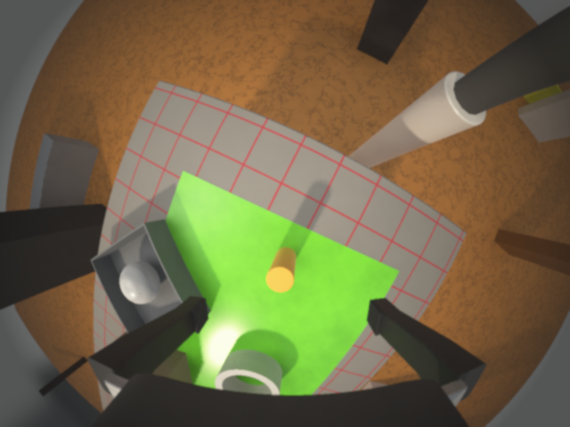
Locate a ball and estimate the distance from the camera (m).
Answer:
(140,282), 0.238 m

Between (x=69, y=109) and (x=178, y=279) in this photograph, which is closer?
(x=178, y=279)

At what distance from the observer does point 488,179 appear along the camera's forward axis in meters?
1.087

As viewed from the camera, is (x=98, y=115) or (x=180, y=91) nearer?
(x=180, y=91)

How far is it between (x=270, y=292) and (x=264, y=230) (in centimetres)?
8.4

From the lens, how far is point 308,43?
3.659 feet

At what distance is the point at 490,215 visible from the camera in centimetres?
110.6

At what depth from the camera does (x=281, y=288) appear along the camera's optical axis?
19.8cm

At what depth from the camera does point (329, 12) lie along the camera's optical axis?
3.536 feet

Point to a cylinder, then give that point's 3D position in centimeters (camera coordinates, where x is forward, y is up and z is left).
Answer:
[282,270], at (19.7, -5.2, 0.2)

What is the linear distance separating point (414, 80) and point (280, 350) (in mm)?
1577

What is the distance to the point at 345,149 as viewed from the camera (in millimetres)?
1160

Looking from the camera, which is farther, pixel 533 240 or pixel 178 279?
pixel 533 240

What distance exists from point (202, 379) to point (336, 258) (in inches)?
13.05

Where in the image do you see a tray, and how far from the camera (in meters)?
[145,253], 0.290 meters

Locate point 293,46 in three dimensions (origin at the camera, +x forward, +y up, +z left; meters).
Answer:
(1.125, 1.057, -0.054)

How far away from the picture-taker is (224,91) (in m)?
1.181

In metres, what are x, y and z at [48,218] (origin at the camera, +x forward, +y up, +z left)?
(0.740, -0.028, 1.344)

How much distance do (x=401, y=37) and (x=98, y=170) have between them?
7.324ft

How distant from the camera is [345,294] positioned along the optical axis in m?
0.275
